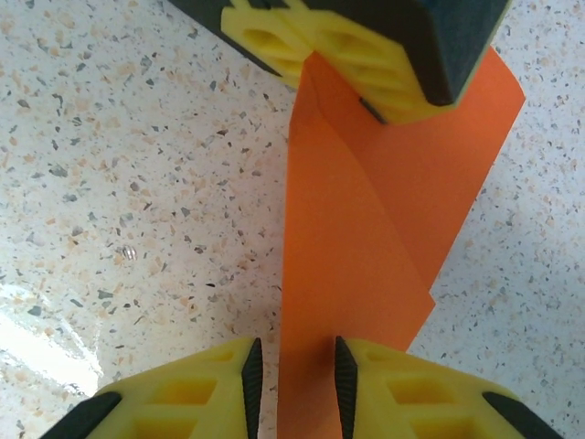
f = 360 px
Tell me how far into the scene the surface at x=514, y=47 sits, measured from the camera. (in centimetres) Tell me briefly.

15.1 cm or so.

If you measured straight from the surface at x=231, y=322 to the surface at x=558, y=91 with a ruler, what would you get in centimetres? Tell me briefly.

It comes to 17.1 cm.

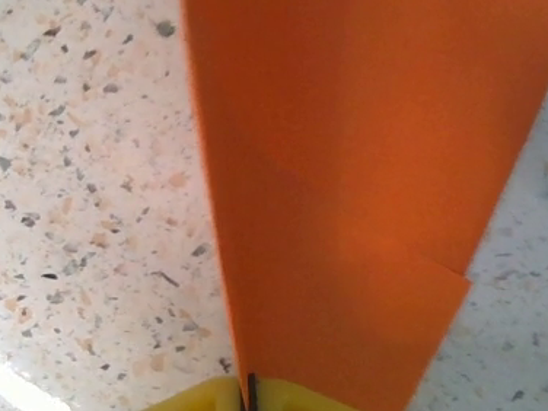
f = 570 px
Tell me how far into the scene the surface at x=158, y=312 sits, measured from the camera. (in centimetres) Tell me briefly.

11.0 cm or so.

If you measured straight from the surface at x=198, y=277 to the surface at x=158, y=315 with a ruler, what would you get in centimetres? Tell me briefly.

It comes to 1.1 cm.

